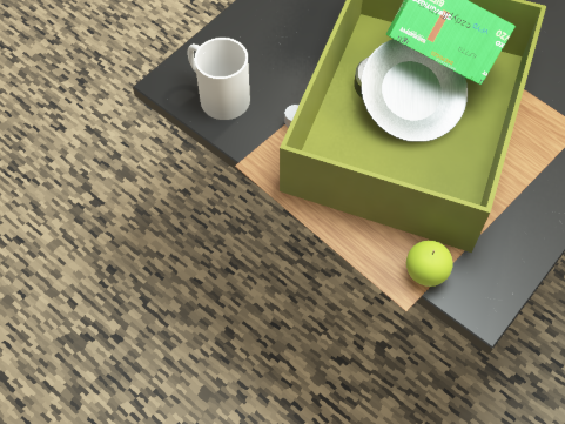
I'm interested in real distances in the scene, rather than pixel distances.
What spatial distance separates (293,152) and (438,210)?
21.8 cm

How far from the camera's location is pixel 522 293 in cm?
112.9

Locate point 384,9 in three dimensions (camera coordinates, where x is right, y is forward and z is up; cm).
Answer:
(17.8, 135.8, 35.2)

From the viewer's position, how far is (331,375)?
178.1cm

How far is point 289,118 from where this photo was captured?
124.8 centimetres

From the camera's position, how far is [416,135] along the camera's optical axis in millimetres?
1238

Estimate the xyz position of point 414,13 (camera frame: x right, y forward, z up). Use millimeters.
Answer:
(198, 1176, 299)

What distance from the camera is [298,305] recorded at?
1863mm

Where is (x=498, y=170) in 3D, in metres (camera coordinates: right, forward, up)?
(0.298, 1.087, 0.057)

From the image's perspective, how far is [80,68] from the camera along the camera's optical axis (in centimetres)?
221.9

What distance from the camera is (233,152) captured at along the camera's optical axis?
1.25m

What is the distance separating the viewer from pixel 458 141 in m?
1.25

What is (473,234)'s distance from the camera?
43.84 inches
